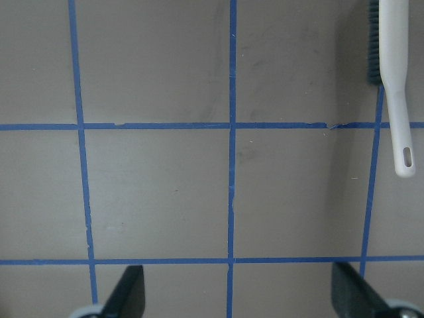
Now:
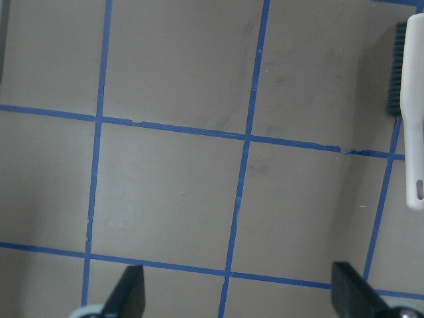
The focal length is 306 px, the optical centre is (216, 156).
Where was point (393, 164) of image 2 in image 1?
[380, 133]
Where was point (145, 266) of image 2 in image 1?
[147, 264]
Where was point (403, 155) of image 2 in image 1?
[388, 123]
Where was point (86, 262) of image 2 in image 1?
[91, 268]
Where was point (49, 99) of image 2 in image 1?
[27, 113]
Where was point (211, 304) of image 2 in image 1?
[219, 291]
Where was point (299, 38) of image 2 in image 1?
[271, 17]
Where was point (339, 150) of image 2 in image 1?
[325, 126]
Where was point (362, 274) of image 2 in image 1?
[361, 243]
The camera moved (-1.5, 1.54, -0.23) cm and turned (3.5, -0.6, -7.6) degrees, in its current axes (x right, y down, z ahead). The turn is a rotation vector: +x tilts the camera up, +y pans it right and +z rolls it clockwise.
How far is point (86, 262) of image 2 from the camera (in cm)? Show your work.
In image 1: (91, 268)
Lens distortion: small
Without the rotation = (91, 268) rotated by (-3.5, 0.6, 7.6) degrees = (77, 271)
Parallax in x = 77 − 86 = -9 px, too small to triangulate
Depth ≈ 53.4 cm
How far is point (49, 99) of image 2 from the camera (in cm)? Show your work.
In image 1: (27, 113)
Lens distortion: small
Without the rotation = (27, 113) rotated by (-3.5, 0.6, 7.6) degrees = (39, 108)
Parallax in x = 39 − 49 = -10 px
Pixels from centre = 39 − 216 = -177 px
Depth = (focal length × move right − pixels from centre × move ahead) ÷ parallax = (306 × (-1.5) − (-177) × (-0.23)) ÷ (-10) = (-459 − 40.71) ÷ (-10) = -499.71 ÷ (-10) = 50.0 cm
